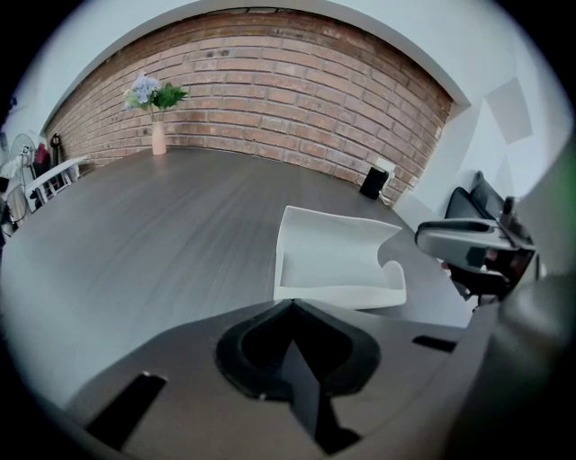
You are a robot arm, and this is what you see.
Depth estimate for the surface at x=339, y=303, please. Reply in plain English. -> Around 119 mm.
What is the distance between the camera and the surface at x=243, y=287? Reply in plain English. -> I'd estimate 123 mm.
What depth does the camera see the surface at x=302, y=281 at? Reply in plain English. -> Estimated at 138 mm.
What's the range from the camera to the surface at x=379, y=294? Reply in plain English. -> It's 122 mm away.
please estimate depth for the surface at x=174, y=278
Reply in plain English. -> The surface at x=174, y=278 sits about 106 mm away.
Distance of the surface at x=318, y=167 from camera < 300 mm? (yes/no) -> No
